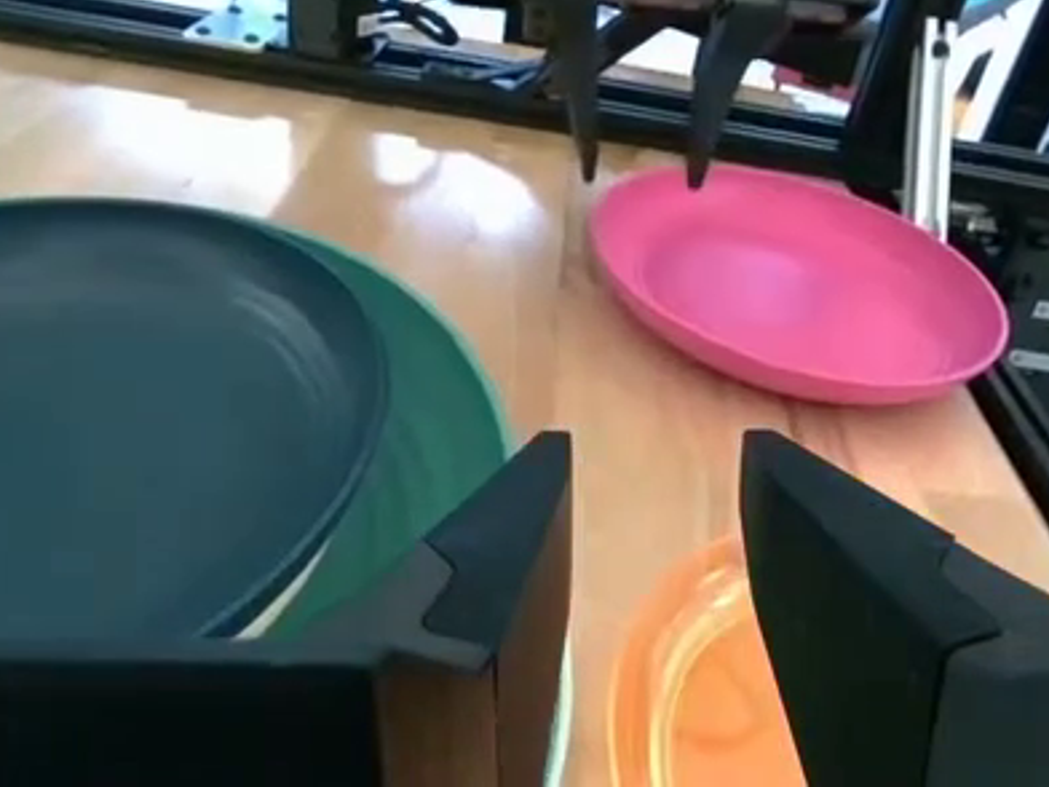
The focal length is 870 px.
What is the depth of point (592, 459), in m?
0.312
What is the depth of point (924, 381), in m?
0.346
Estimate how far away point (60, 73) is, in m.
0.511
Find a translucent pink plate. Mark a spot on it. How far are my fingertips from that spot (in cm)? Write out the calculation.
Where the fingertips would meet: at (652, 465), depth ≈ 11.0 cm
Translucent pink plate: at (812, 295), depth ≈ 43.9 cm
Ahead = object depth − fingertip depth = 43.9 − 11.0 = 32.9 cm
Right of the fingertips ≈ 11.1 cm
Down from the fingertips ≈ -2.8 cm
Total distance = √(ahead² + right² + down²) = √(32.9² + 11.1² + (-2.8)²) = 34.8 cm
